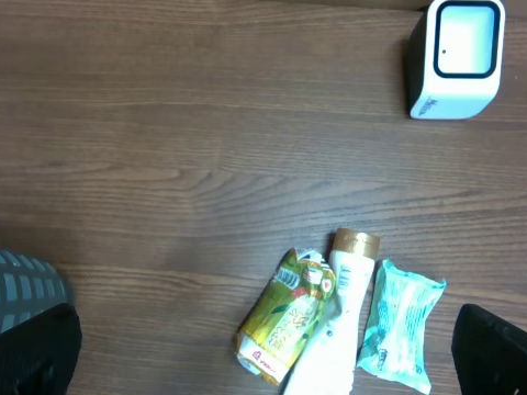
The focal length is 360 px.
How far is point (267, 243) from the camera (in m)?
0.424
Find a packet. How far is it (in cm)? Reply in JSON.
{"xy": [279, 325], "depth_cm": 36.1}
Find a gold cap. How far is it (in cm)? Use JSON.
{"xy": [352, 241], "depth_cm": 37.6}
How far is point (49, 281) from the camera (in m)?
0.363
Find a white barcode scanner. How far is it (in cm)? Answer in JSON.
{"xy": [455, 44], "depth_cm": 40.1}
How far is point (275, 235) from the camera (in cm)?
42.6
